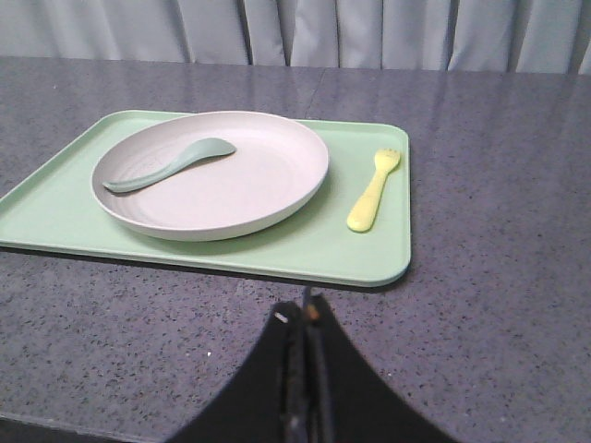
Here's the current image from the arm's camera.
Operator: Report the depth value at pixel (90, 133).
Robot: Its depth is about 54.8 centimeters.
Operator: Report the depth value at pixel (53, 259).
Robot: Its depth is about 37.8 centimeters.
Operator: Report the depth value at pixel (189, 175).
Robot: Its depth is about 46.7 centimeters.
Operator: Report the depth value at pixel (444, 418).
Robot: Its depth is about 25.8 centimeters.
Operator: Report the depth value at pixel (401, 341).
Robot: Its depth is about 30.0 centimeters.
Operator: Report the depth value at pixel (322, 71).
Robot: Its depth is about 73.3 centimeters.
